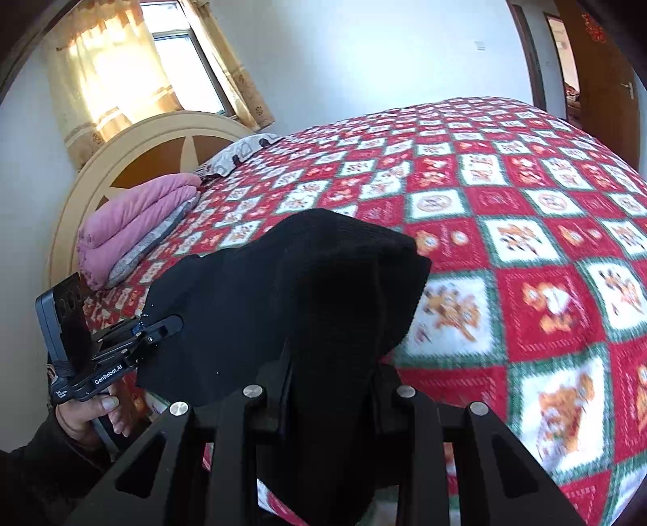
### Give me the depth of the headboard @ (x=134, y=161).
About 883 millimeters.

### Compute the norm of the vector from the surface at (x=320, y=149) to the surface at (x=172, y=213).
About 596 millimeters.

### is the surface at (x=283, y=138) closer than 600 millimeters to the camera
No.

